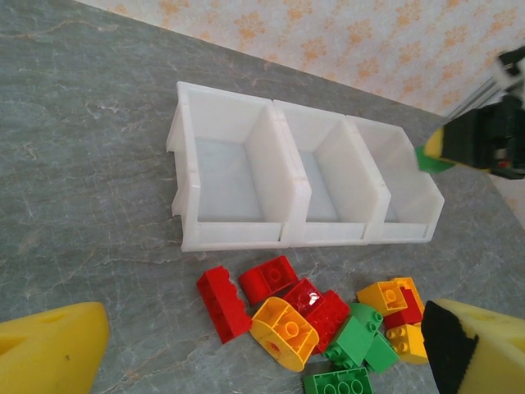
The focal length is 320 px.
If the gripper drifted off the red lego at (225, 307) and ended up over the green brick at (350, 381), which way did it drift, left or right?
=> right
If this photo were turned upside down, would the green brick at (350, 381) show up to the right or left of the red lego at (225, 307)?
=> left
